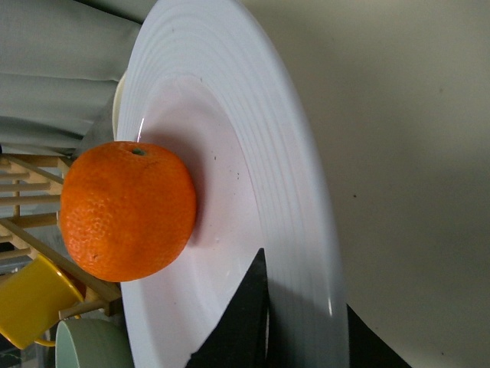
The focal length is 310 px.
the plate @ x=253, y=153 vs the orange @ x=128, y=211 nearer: plate
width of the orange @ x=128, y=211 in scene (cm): 6.4
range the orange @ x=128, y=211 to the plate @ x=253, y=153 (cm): 7.9
